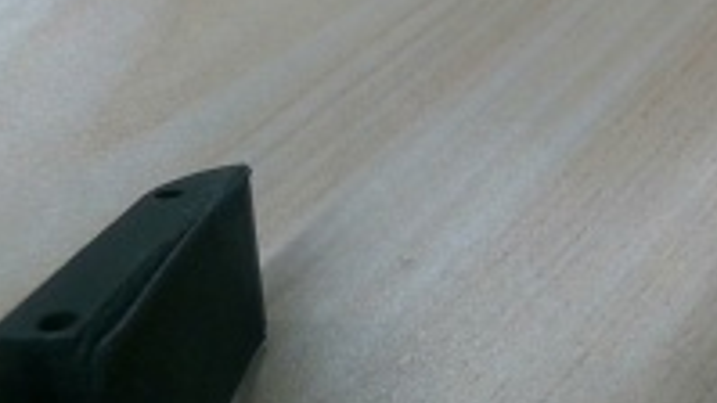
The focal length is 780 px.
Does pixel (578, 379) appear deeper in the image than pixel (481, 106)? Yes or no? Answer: no
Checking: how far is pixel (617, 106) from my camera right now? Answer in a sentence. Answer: Pixel (617, 106) sits about 11.6 cm away.
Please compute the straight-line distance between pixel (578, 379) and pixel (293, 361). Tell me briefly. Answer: ~3.7 cm
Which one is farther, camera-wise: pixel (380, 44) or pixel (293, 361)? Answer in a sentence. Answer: That would be pixel (380, 44).
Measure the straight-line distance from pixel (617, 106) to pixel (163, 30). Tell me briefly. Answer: roughly 7.4 cm
